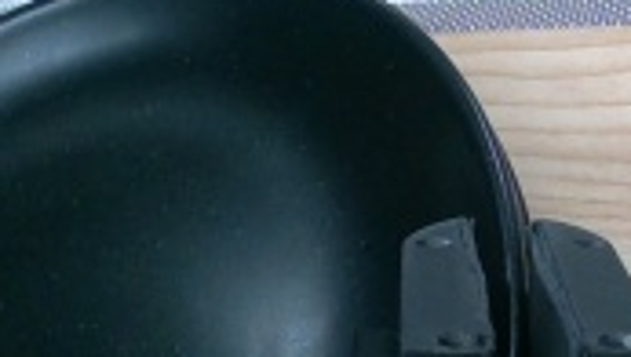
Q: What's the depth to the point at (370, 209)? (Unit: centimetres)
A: 14.7
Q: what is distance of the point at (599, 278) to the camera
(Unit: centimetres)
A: 8.2
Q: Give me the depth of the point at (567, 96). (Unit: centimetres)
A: 18.7
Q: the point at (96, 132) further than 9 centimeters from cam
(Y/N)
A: Y
